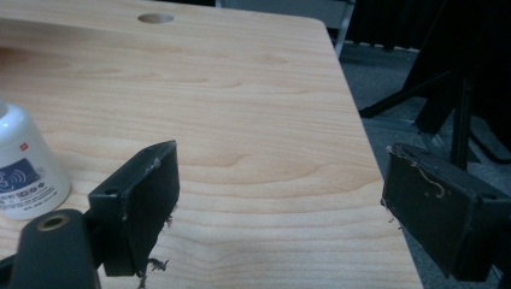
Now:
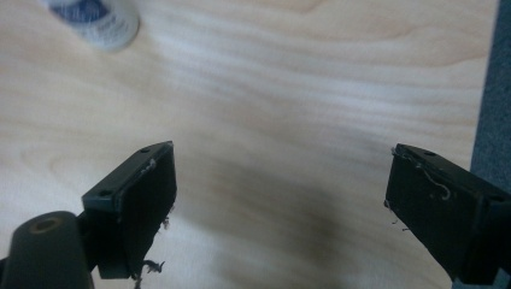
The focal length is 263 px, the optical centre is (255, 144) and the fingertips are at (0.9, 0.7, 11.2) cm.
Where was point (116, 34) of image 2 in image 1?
[41, 199]
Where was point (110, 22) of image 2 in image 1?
[36, 187]
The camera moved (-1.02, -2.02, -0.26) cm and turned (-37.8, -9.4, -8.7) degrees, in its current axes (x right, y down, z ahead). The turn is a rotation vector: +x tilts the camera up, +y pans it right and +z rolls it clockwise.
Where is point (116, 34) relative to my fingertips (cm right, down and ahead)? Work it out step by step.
Same point in image 1: (41, 199)
Lens distortion: small
Corrected for the turn = (41, 199) rotated by (37.8, 9.4, 8.7) degrees = (92, -12)
Disparity in y = -12 − 34 = -46 px
Pixels from centre = -12 − 144 = -156 px
Depth = (focal length × move down − pixels from centre × move ahead) / disparity = (263 × (-2.02) − (-156) × (-0.26)) / (-46) = (-531.26 − 40.56) / (-46) = -571.82 / (-46) = 12.4 cm
Right of the camera = (x − centre x) × depth / focal length = (116 − 255) × 12.4 / 263 = -6.6 cm
Down from the camera = (y − centre y) × depth / focal length = (34 − 144) × 12.4 / 263 = -5.2 cm
From the fingertips = (right, down, depth) − fingertips = (-6.6, -5.2, 12.4) − (0.9, 0.7, 11.2) = (-7.5, -5.9, 1.2) cm
Would the fingertips close on that exact spot? no
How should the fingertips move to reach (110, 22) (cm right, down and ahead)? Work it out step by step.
Same point in image 1: (36, 187)
Lens distortion: small
Corrected for the turn = (36, 187) rotated by (37.8, 9.4, 8.7) degrees = (84, -27)
Disparity in y = -27 − 22 = -49 px
Pixels from centre = -27 − 144 = -171 px
Depth = (focal length × move down − pixels from centre × move ahead) / disparity = (263 × (-2.02) − (-171) × (-0.26)) / (-49) = (-531.26 − 44.46) / (-49) = -575.72 / (-49) = 11.7 cm
Right of the camera = (x − centre x) × depth / focal length = (110 − 255) × 11.7 / 263 = -6.5 cm
Down from the camera = (y − centre y) × depth / focal length = (22 − 144) × 11.7 / 263 = -5.4 cm
From the fingertips = (right, down, depth) − fingertips = (-6.5, -5.4, 11.7) − (0.9, 0.7, 11.2) = (-7.4, -6.1, 0.5) cm
Would the fingertips close on that exact spot? no
